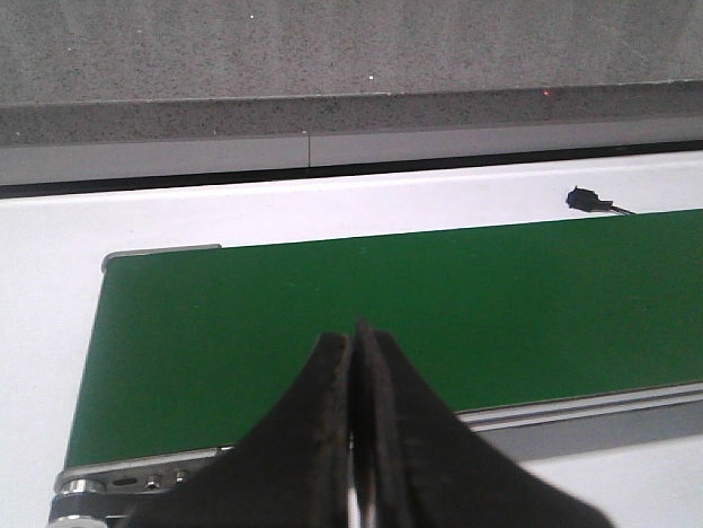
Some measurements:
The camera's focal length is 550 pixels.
please estimate depth for the spot at x=283, y=167
Report lengths in cm.
Answer: I'd say 57.0 cm.
Of the spot at x=685, y=305 and the spot at x=504, y=163, which one is farther from the camera?
Answer: The spot at x=504, y=163, by depth.
Looking at this photo, what's the depth of the spot at x=10, y=116 (cm)?
Answer: Its depth is about 47.3 cm.
I'd like the distance from the camera to the spot at x=247, y=58. Report lengths in cm.
Answer: Depth: 55.5 cm.
The spot at x=564, y=332 and the spot at x=601, y=128: which one is nearer to the camera?
Answer: It looks like the spot at x=564, y=332 is nearer.
